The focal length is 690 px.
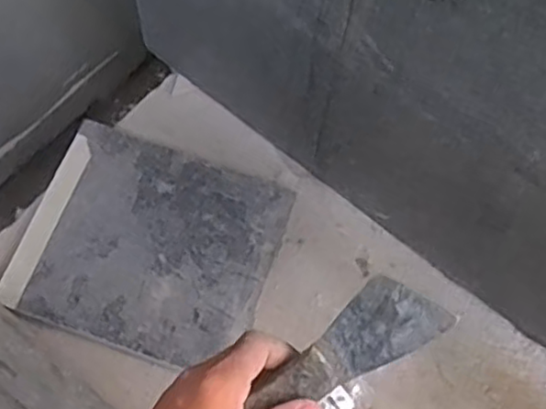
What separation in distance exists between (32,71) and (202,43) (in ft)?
1.36

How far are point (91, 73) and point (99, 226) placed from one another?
1.665 ft

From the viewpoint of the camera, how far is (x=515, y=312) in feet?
2.17

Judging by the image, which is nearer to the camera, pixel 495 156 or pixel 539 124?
pixel 539 124

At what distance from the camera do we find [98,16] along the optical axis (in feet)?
3.42

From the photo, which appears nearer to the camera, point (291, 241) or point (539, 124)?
point (539, 124)

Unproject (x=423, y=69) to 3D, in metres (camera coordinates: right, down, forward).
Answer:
(0.107, -0.096, 0.490)

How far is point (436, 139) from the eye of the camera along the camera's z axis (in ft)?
1.77

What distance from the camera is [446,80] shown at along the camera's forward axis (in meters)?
0.48

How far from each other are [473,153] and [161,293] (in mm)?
315

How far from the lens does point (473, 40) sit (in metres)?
0.43

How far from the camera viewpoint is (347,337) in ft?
1.29

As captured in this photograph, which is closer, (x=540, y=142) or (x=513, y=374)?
(x=540, y=142)

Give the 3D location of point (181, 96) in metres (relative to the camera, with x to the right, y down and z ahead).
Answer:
(-0.102, -0.119, 0.761)

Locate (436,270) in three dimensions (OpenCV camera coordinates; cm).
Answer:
(16.6, 6.7, 70.5)

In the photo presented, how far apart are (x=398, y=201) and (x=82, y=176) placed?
32.0 cm

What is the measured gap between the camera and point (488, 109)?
0.47 metres

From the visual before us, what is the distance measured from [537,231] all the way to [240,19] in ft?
0.99

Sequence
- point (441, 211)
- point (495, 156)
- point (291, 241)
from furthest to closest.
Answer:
1. point (291, 241)
2. point (441, 211)
3. point (495, 156)

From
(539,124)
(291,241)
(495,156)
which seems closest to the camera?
(539,124)

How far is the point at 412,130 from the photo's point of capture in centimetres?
55.6

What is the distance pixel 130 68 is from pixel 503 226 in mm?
787

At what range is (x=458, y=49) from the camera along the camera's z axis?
0.45m
